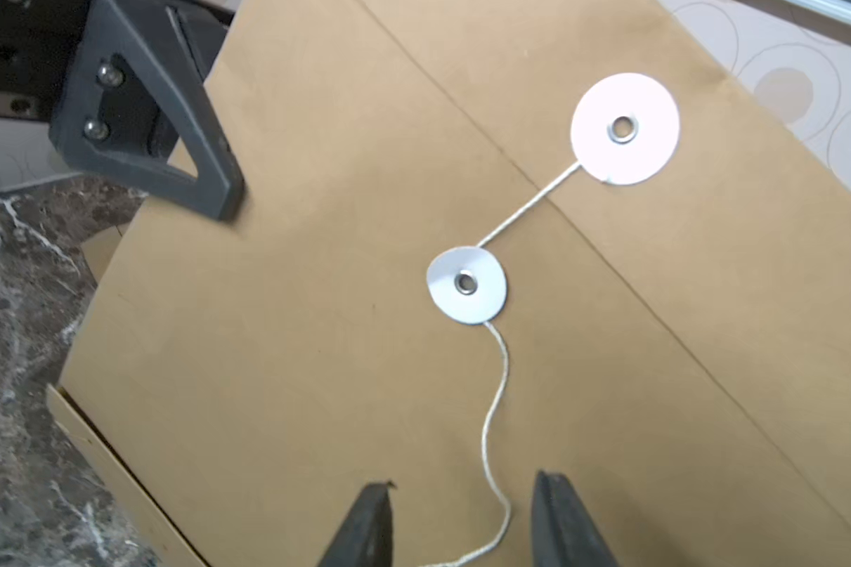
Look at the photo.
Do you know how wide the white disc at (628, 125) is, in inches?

Roughly 1.0 inches.

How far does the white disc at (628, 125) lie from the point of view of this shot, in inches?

Roughly 4.8 inches.

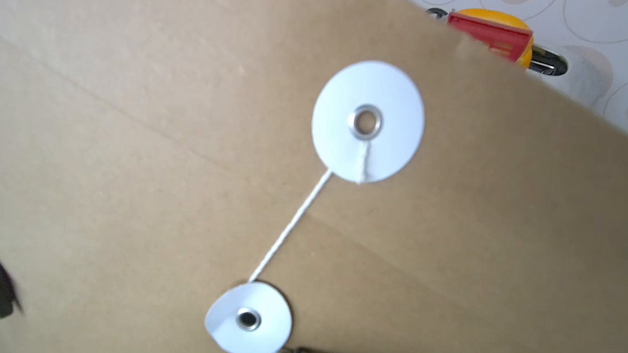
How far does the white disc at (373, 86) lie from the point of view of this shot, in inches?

Roughly 2.5 inches.

